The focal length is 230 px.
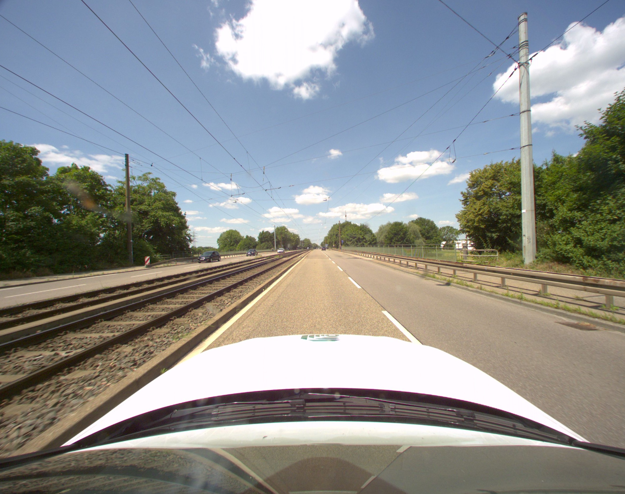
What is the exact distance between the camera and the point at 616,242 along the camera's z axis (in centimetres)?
760

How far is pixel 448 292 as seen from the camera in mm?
7723

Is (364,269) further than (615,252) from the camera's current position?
Yes

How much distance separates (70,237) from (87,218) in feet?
7.94

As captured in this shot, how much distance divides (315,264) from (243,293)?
487 inches

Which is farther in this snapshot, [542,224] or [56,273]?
[56,273]

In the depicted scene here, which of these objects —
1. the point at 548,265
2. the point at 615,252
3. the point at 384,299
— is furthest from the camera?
the point at 548,265

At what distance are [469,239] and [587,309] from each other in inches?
612

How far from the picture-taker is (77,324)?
14.3 feet

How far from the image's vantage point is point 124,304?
6.23m

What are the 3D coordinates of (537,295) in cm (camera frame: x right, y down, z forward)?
(604, 136, 641)

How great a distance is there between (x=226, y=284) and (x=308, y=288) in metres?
3.49

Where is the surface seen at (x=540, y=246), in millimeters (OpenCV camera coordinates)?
(10842, 55, 11338)

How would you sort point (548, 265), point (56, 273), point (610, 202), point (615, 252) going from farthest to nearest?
point (56, 273) → point (548, 265) → point (610, 202) → point (615, 252)

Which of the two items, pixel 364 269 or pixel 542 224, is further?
pixel 364 269

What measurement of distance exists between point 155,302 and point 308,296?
14.0 ft

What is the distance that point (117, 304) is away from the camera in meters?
6.00

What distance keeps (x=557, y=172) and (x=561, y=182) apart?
1.75 ft

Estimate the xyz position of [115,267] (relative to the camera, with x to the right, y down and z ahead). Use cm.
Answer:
(-2015, 213, 2341)

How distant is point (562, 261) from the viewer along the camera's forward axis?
390 inches

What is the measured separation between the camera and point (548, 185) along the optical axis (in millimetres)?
11783

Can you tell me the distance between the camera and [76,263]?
64.3 ft

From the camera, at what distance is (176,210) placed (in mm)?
33842
